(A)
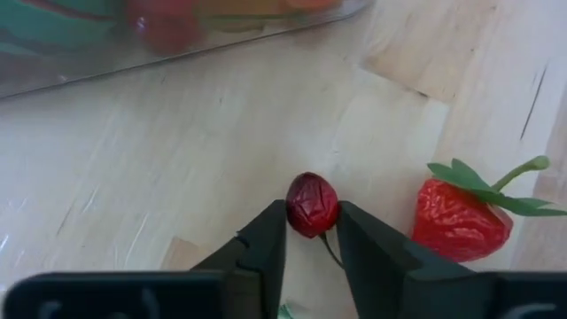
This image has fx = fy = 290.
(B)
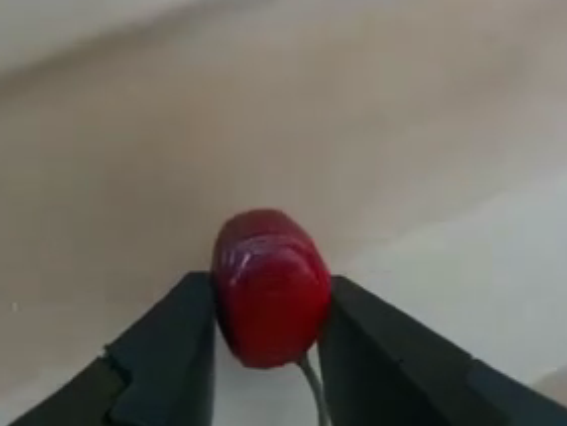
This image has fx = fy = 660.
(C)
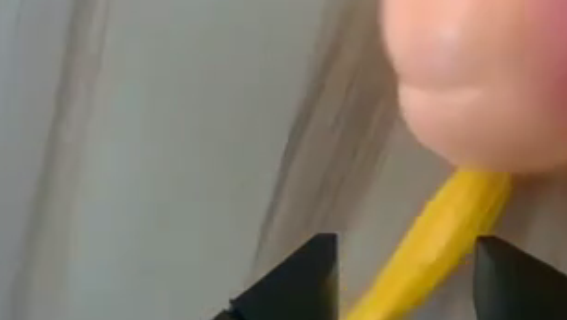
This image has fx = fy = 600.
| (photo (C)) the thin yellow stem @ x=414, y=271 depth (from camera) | 0.133 m |
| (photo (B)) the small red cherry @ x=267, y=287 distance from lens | 0.099 m |
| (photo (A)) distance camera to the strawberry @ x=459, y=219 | 0.095 m |
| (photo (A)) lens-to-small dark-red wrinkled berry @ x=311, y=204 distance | 0.097 m |
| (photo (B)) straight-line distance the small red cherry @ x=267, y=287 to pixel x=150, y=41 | 0.043 m |
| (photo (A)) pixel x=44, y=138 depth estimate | 0.112 m |
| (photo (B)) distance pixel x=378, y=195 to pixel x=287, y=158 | 0.020 m |
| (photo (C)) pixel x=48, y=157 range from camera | 0.151 m |
